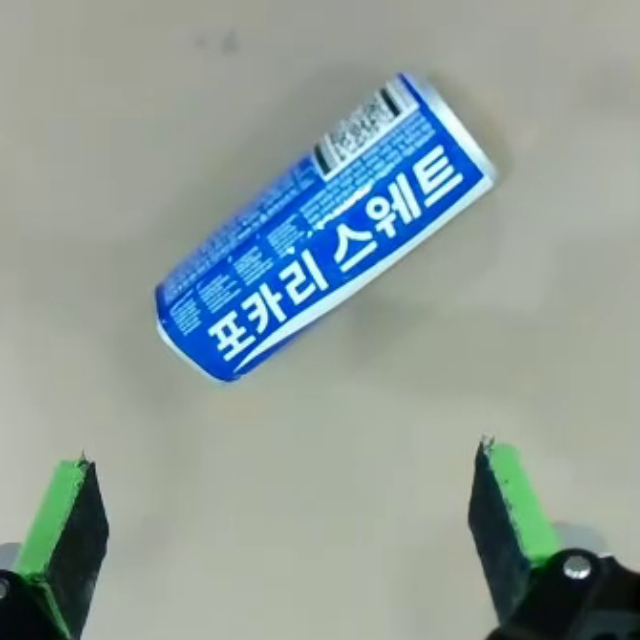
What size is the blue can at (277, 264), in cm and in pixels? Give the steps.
Actual size ≈ 13.2 cm
Endpoints: (174, 347), (458, 120)
Size in pixels = √((458 - 174)² + (347 - 120)²) = 364 px
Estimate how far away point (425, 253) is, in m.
0.28
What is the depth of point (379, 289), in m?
0.29
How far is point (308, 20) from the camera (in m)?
0.28
